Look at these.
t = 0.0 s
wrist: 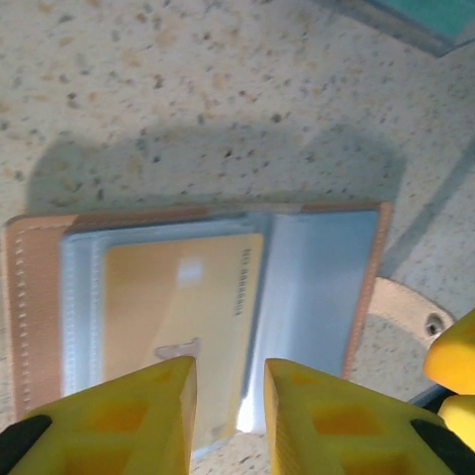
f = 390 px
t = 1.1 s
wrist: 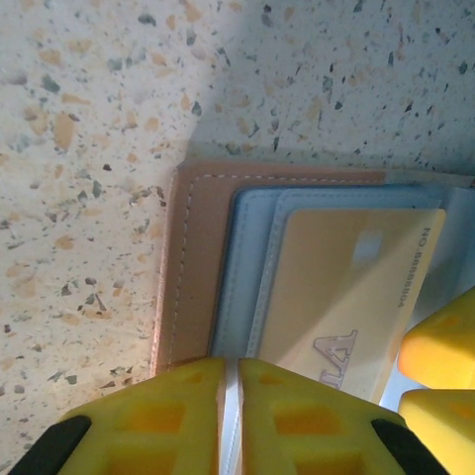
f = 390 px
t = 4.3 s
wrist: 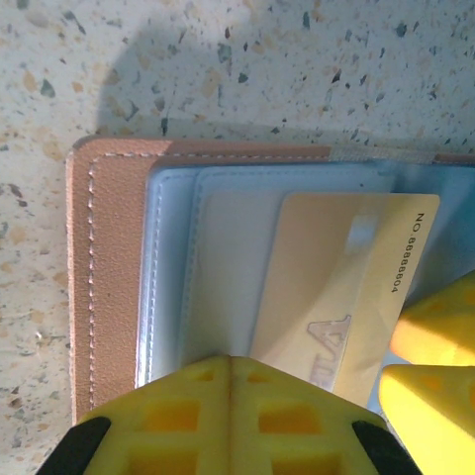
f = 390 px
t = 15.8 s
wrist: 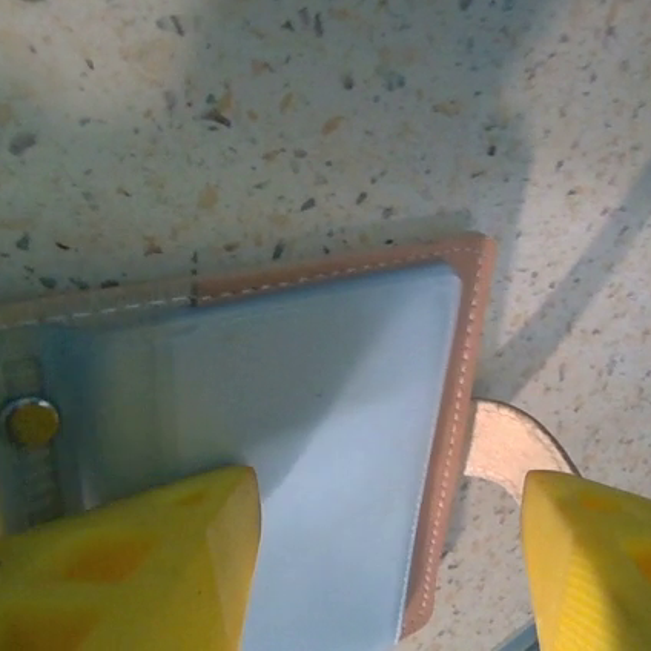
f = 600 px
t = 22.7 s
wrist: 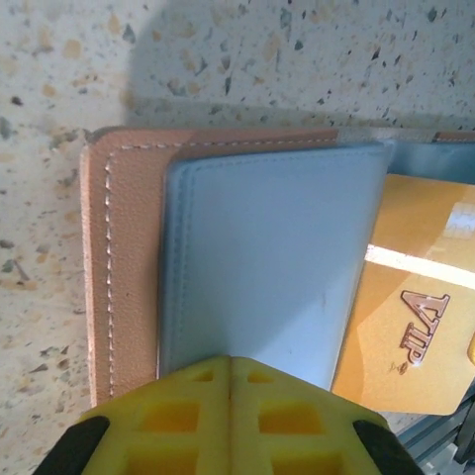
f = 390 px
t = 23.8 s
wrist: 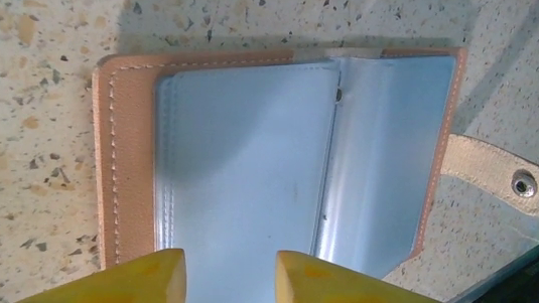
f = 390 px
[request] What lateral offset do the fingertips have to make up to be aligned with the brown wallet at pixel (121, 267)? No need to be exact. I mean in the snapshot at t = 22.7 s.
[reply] 0.02 m to the left
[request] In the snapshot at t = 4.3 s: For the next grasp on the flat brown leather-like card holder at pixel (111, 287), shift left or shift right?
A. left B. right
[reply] A
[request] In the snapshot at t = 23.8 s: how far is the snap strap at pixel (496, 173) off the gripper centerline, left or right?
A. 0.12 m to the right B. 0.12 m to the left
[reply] A
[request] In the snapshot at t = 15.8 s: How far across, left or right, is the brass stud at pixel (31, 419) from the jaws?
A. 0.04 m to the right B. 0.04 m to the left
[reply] B
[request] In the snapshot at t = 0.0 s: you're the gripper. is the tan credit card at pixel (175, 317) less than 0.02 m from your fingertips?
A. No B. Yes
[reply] A
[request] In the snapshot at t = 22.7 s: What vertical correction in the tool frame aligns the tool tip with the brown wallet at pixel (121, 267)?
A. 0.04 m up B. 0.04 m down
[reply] A
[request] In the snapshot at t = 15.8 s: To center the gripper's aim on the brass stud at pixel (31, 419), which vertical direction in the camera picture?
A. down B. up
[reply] B
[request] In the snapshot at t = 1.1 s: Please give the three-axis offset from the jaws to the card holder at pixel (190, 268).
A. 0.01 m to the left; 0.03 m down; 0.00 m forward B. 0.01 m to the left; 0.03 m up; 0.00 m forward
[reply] B
